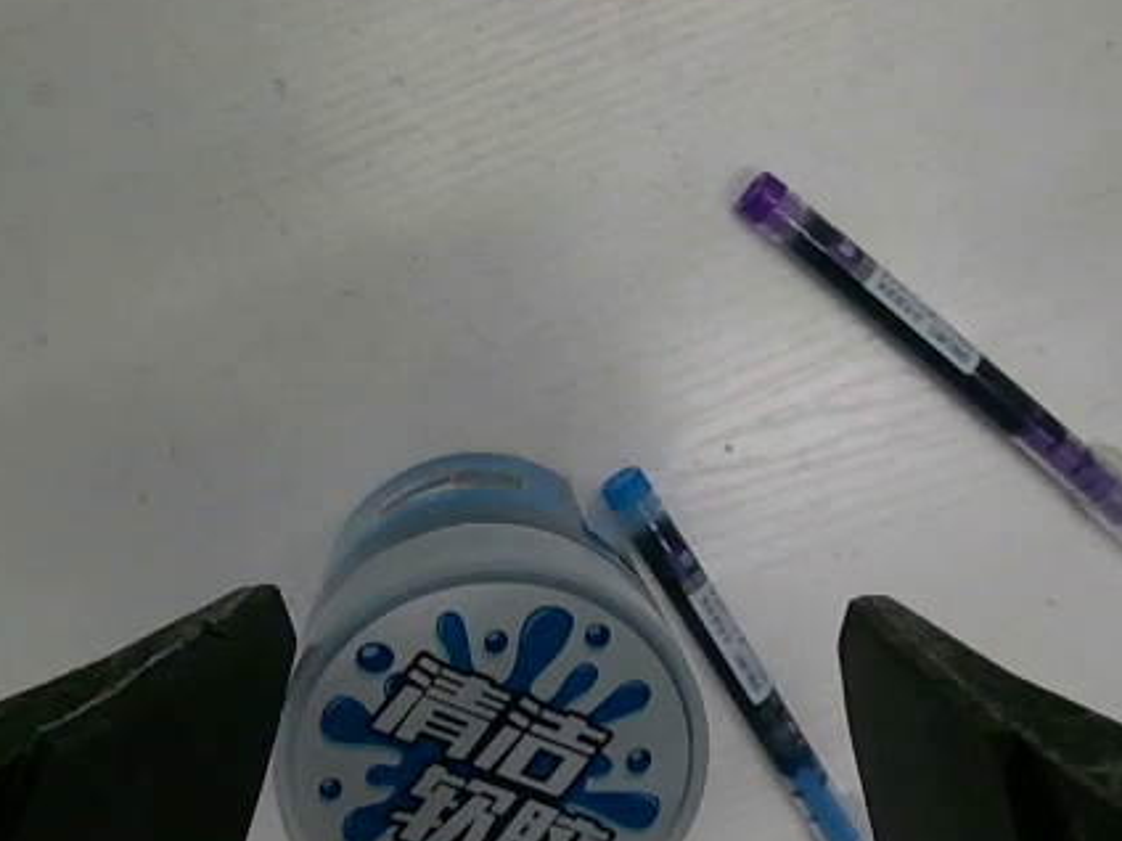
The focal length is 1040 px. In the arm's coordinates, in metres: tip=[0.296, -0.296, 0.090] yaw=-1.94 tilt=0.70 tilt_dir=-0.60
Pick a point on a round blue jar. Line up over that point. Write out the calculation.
Round blue jar: pixel (493, 741)
Where the gripper would land: (560, 612)
Gap right in the image ≈ -0.010 m
Gap up in the image ≈ -0.021 m
Image right, in the arm's axes = (cos(yaw), sin(yaw)) = (cos(-1.94), sin(-1.94)) = (-0.361, -0.933)
Image up, in the arm's axes = (-sin(yaw), cos(yaw)) = (0.933, -0.361)
Move = gap right * image right + gap up * image up = -0.010 * (-0.361, -0.933) + (-0.021) * (0.933, -0.361) = (-0.016, 0.017) m
Goal = tip + move = (0.296, -0.296) + (-0.016, 0.017) = (0.280, -0.279) m
Length of the move = sqrt((-0.016)^2 + 0.017^2) = 0.023 m
Lined up before moving (within 0.02 m)? 0.023 >= 0.02, so no
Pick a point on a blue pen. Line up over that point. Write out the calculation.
Blue pen: pixel (734, 667)
Where the gripper would land: (560, 612)
Gap right in the image ≈ 0.048 m
Gap up in the image ≈ -0.036 m
Image right, in the arm's axes = (cos(yaw), sin(yaw)) = (cos(-1.94), sin(-1.94)) = (-0.361, -0.933)
Image up, in the arm's axes = (-sin(yaw), cos(yaw)) = (0.933, -0.361)
Move = gap right * image right + gap up * image up = 0.048 * (-0.361, -0.933) + (-0.036) * (0.933, -0.361) = (-0.051, -0.032) m
Goal = tip + move = (0.296, -0.296) + (-0.051, -0.032) = (0.245, -0.328) m
Length of the move = sqrt((-0.051)^2 + (-0.032)^2) = 0.060 m
Lined up before moving (within 0.02 m)? 0.060 >= 0.02, so no
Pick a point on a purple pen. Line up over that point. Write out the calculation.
Purple pen: pixel (977, 376)
Where the gripper would land: (560, 612)
Gap right in the image ≈ 0.099 m
Gap up in the image ≈ 0.027 m
Image right, in the arm's axes = (cos(yaw), sin(yaw)) = (cos(-1.94), sin(-1.94)) = (-0.361, -0.933)
Image up, in the arm's axes = (-sin(yaw), cos(yaw)) = (0.933, -0.361)
Move = gap right * image right + gap up * image up = 0.099 * (-0.361, -0.933) + 0.027 * (0.933, -0.361) = (-0.011, -0.102) m
Goal = tip + move = (0.296, -0.296) + (-0.011, -0.102) = (0.285, -0.398) m
Length of the move = sqrt((-0.011)^2 + (-0.102)^2) = 0.103 m
Lined up before moving (within 0.02 m)? 0.103 >= 0.02, so no
